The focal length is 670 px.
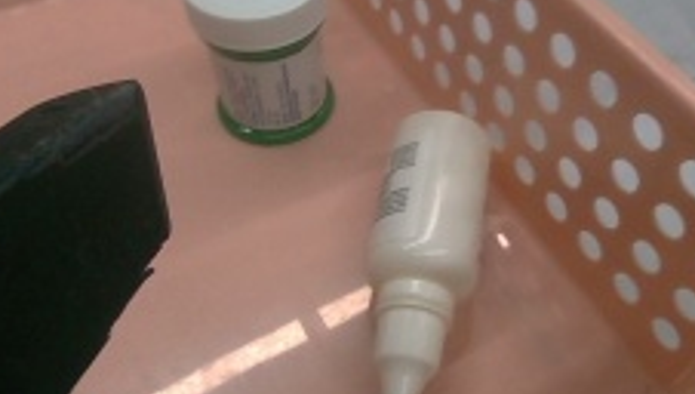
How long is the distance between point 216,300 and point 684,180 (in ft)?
0.42

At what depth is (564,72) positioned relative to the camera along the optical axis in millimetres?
156

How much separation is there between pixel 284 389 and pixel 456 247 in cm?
5.8

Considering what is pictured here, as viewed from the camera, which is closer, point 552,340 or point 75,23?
point 552,340

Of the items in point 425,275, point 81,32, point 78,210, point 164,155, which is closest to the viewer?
point 78,210

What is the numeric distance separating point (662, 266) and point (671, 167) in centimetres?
2.8

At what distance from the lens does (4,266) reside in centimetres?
6.5

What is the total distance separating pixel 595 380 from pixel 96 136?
0.481 ft

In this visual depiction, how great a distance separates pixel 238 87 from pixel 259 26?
0.03 metres

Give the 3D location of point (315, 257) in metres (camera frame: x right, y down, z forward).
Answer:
(-0.009, 0.017, 0.202)

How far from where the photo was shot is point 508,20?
16.9cm

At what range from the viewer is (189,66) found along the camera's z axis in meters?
0.25

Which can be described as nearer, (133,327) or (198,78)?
(133,327)

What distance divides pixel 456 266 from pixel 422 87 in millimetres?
83

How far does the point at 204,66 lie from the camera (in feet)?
0.82

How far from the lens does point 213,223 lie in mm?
211

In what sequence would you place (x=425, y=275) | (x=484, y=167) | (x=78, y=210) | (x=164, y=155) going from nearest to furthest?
(x=78, y=210)
(x=425, y=275)
(x=484, y=167)
(x=164, y=155)

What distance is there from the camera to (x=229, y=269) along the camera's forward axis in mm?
202

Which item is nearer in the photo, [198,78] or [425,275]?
[425,275]

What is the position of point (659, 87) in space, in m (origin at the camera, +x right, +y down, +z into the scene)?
(0.065, -0.023, 0.130)

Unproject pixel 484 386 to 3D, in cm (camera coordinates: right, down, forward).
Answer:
(3.7, 5.0, 17.8)

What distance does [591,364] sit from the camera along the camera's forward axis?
178 mm

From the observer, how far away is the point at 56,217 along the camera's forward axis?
2.78 inches
